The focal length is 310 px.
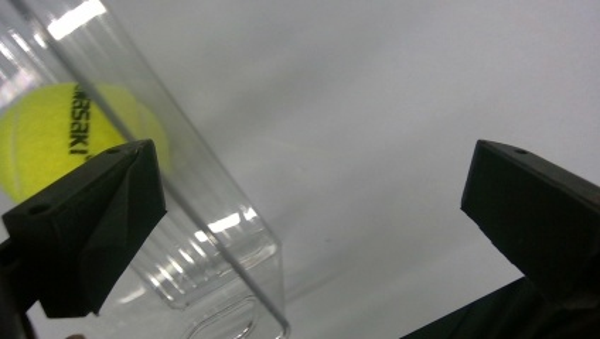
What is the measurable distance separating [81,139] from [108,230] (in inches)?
2.96

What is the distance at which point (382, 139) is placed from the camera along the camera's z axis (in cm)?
19.4

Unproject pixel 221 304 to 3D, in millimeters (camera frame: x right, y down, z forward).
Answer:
(-57, 98, 223)

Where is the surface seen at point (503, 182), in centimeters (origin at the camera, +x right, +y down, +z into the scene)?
(4.5, 0.3, 6.7)

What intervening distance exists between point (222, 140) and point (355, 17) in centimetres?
10.4

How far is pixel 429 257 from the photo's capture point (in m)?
0.23

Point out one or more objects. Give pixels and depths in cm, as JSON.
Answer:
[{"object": "box", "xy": [212, 233], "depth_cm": 20.5}]

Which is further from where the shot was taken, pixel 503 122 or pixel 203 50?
pixel 503 122

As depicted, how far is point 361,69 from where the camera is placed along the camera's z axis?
0.590 ft

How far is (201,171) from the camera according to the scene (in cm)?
19.1

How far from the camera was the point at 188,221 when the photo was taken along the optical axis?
0.20 m

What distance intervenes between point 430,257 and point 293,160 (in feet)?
0.42

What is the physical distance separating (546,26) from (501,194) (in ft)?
0.58

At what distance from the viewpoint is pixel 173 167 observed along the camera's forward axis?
188mm

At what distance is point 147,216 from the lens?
0.254 feet

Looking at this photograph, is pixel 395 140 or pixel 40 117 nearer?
pixel 40 117

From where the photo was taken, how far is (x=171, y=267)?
8.25 inches

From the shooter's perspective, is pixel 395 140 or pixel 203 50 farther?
pixel 395 140
